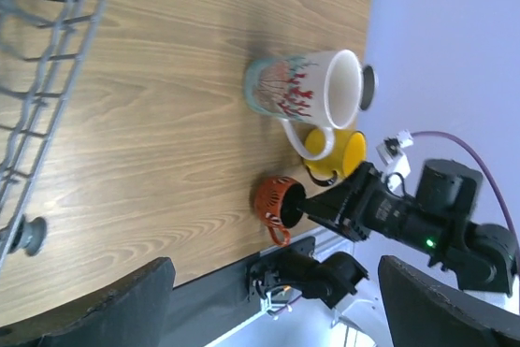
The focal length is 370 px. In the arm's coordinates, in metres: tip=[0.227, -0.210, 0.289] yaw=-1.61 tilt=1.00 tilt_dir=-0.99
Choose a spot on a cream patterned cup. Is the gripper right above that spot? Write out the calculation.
Cream patterned cup: at (304, 86)
Going straight down, the gripper lands at: (18, 169)
Error right in the picture ~ 0.280 m
Error up in the picture ~ 0.062 m
Picture right, in the arm's axes = (cos(yaw), sin(yaw)) = (cos(-1.61), sin(-1.61)) = (-0.039, -0.999)
Picture up, in the arm's axes = (-sin(yaw), cos(yaw)) = (0.999, -0.039)
Move = error right * picture right + error up * picture up = 0.280 * (-0.039, -0.999) + 0.062 * (0.999, -0.039) = (0.051, -0.282) m
Goal = tip + move = (0.227, -0.210) + (0.051, -0.282) = (0.278, -0.492) m
Distance to move = sqrt(0.051**2 + (-0.282)**2) = 0.287 m
Lined up (within 0.02 m)? 0.287 >= 0.02, so no
